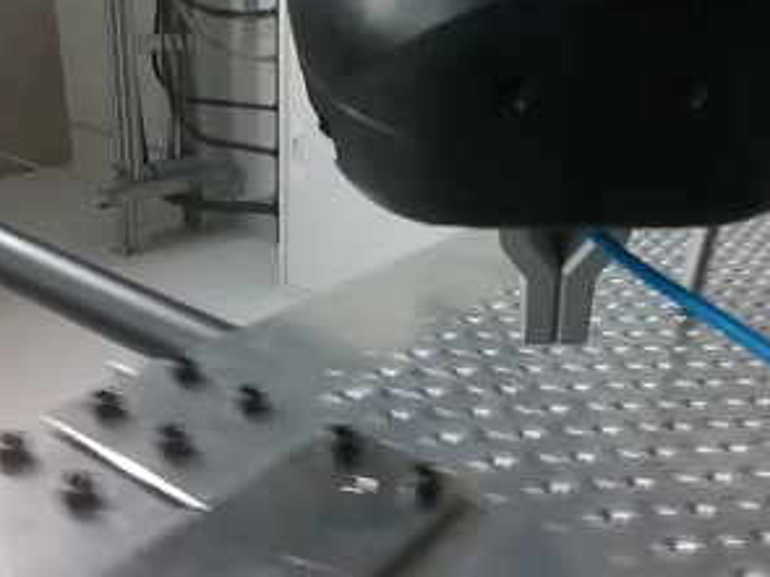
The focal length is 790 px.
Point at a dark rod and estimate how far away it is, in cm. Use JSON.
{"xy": [137, 317], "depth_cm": 36.8}
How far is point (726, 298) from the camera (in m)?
0.397
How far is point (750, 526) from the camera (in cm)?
23.6
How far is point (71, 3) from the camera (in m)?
2.320
